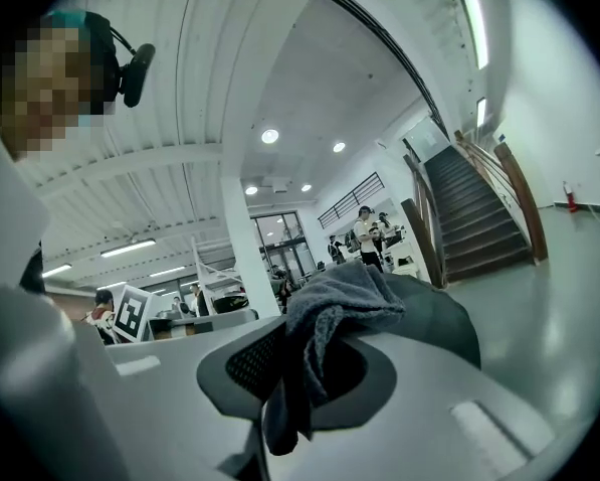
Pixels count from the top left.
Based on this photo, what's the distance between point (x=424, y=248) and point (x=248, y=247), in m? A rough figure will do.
roughly 2.2 m
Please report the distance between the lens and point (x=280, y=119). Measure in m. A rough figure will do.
Looks like 4.2 m.
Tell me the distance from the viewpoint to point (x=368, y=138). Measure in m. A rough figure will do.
Around 5.6 m.
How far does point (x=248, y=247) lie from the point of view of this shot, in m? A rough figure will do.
About 1.7 m.
